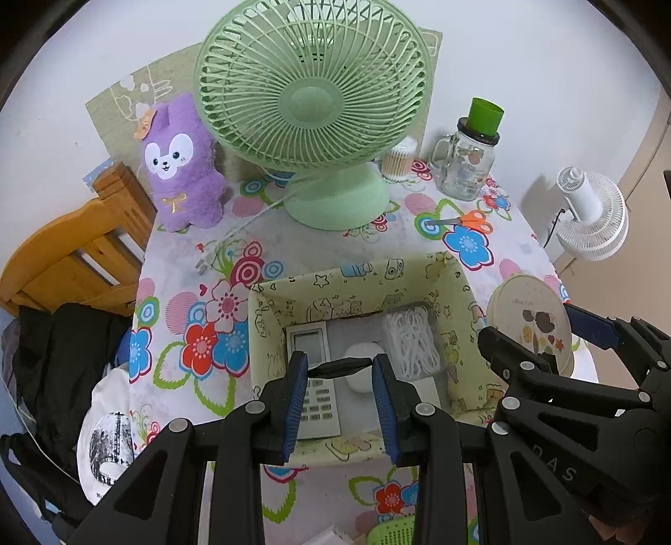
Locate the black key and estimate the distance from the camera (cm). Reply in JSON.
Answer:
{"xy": [339, 368], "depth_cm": 12.0}

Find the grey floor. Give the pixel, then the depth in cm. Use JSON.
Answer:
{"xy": [357, 329], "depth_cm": 29.0}

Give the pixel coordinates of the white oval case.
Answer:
(362, 370)

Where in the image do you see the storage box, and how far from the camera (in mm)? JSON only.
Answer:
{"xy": [357, 289], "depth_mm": 239}

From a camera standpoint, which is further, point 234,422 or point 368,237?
point 368,237

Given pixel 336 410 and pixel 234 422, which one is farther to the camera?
pixel 336 410

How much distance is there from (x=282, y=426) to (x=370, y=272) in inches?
6.75

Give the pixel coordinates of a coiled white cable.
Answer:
(413, 342)

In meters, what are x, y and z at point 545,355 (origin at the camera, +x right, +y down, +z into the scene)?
(0.126, 0.038, 0.115)

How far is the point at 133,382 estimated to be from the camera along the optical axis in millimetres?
258

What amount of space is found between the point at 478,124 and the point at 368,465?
46.9 centimetres

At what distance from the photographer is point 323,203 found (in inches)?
14.51

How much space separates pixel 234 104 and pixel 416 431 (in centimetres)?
24.7

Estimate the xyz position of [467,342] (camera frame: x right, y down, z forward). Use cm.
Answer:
(11.8, 4.5, 21.2)

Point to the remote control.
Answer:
[312, 377]

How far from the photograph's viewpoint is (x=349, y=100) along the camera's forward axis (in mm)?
163

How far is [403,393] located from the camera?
8.5 cm

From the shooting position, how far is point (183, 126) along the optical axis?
26.0cm

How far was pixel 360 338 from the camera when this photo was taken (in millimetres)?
286

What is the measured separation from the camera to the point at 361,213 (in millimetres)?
370

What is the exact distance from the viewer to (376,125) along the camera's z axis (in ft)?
0.629

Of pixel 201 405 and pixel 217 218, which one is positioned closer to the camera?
pixel 201 405

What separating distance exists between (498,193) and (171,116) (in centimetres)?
59.8
